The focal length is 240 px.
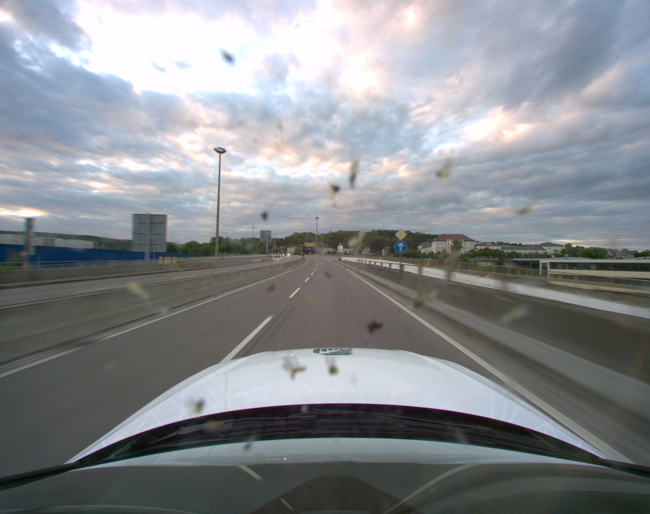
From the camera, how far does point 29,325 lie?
4535 millimetres

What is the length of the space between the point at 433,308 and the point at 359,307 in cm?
217

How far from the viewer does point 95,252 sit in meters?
60.8

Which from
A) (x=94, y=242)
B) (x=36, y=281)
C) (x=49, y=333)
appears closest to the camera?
(x=49, y=333)

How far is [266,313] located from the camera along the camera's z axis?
266 inches

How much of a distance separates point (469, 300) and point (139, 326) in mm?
7756

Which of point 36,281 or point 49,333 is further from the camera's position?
point 36,281

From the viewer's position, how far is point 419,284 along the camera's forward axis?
9173mm

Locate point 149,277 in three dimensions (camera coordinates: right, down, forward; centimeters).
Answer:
(-1252, 153, 1687)

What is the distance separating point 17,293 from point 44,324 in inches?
346

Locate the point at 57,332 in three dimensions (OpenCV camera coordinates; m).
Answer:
(-5.30, 1.47, 4.74)

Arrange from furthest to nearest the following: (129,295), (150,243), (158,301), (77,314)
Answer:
(150,243)
(158,301)
(129,295)
(77,314)

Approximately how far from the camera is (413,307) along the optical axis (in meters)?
7.37

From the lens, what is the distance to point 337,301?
28.1 ft

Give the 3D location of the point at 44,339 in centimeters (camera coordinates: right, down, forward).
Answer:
(-518, 150, 442)

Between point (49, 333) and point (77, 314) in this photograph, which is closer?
point (49, 333)

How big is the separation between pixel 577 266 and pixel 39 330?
89.2 m

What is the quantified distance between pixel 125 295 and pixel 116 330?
5.85 ft

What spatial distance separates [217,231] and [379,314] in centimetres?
6960

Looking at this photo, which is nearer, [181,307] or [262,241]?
[181,307]

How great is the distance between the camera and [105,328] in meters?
5.29

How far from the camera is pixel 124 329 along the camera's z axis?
17.9 feet

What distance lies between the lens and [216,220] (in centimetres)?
6747
